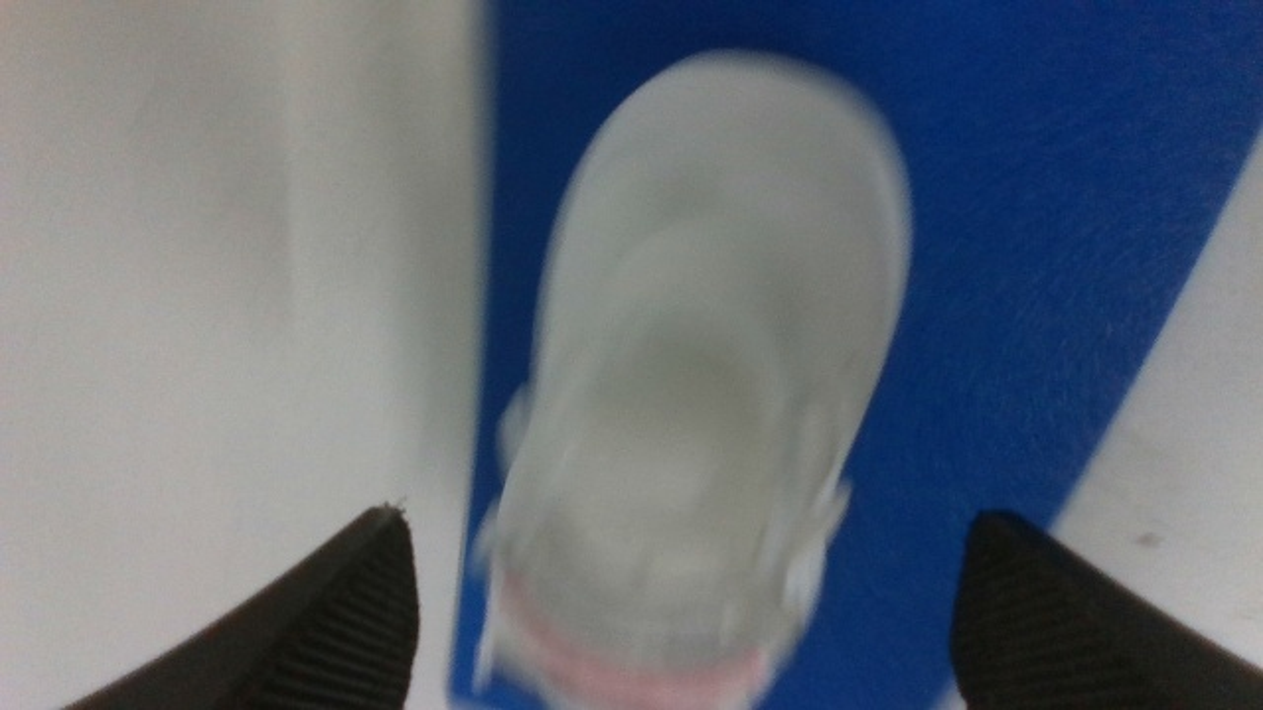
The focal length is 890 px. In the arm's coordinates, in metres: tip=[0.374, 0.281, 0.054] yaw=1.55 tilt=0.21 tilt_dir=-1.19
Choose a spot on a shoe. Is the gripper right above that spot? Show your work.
Shoe: at (689, 375)
Spot straight below the gripper: (711, 441)
Offset right in the picture ≈ -0.004 m
Offset up in the picture ≈ 0.012 m
Picture right, in the arm's axes = (cos(yaw), sin(yaw)) = (cos(1.55), sin(1.55)) = (0.021, 1.000)
Picture up, in the arm's axes = (-sin(yaw), cos(yaw)) = (-1.000, 0.021)
Move = offset right × picture right + offset up × picture up = -0.004 × (0.021, 1.000) + 0.012 × (-1.000, 0.021) = (-0.012, -0.004) m
Target = tip + move = (0.374, 0.281) + (-0.012, -0.004) = (0.362, 0.277) m
Distance to move = √((-0.012)² + (-0.004)²) = 0.013 m
Lined up (within 0.02 m)? 0.013 < 0.02, so yes
